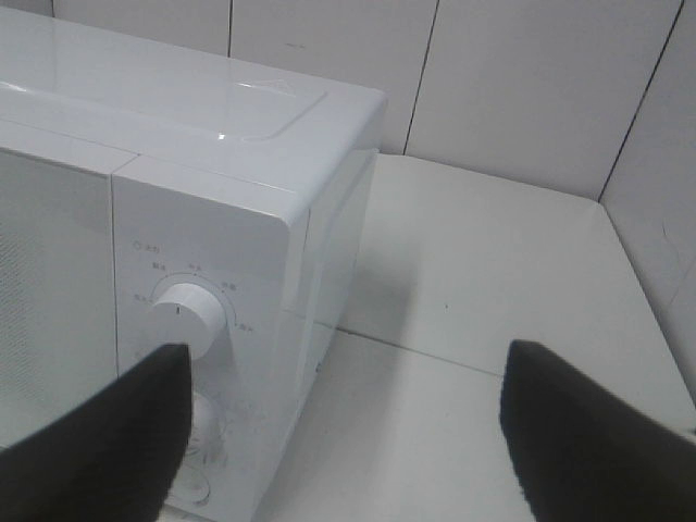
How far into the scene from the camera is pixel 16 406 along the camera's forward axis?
361 millimetres

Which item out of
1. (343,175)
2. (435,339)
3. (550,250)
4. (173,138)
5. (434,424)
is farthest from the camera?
(550,250)

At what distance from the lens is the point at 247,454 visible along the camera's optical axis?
327 mm

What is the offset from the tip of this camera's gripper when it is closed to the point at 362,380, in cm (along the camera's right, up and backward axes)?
(1.4, -10.5, -41.5)

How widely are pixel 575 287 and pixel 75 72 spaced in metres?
0.659

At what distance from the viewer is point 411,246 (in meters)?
0.784

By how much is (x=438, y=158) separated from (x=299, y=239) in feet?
2.646

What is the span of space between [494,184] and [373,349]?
58.1 cm

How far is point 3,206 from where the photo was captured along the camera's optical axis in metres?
0.288

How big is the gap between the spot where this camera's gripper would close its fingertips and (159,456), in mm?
41

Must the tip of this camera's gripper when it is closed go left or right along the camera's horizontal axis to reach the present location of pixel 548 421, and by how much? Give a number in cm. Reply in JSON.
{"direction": "right", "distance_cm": 3.6}

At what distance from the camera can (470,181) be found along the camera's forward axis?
104.6cm

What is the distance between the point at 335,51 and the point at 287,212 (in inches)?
31.37

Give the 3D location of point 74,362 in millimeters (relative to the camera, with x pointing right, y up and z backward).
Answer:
(-164, -72, -328)

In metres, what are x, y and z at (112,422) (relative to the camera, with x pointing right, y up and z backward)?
(-0.036, -0.028, -0.084)

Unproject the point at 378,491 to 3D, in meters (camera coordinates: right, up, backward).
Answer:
(0.024, -0.196, -0.431)

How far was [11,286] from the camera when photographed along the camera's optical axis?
1.027 feet

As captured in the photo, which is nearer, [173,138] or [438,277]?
[173,138]

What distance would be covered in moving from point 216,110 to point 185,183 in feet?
0.402

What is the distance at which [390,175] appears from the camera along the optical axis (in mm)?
998

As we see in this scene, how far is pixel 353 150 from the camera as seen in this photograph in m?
0.382

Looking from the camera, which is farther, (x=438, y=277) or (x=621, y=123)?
(x=621, y=123)

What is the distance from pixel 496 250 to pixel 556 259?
9.3 cm

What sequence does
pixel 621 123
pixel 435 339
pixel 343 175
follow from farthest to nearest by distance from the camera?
1. pixel 621 123
2. pixel 435 339
3. pixel 343 175

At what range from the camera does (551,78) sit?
36.90 inches

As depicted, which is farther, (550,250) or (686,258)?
(550,250)

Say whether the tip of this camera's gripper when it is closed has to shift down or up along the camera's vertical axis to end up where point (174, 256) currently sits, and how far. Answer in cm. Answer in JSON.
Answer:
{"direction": "up", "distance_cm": 2.4}
